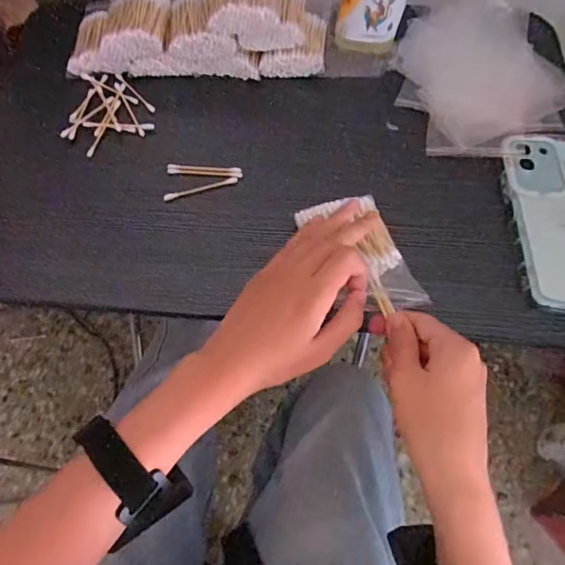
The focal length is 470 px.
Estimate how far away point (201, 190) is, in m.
0.427
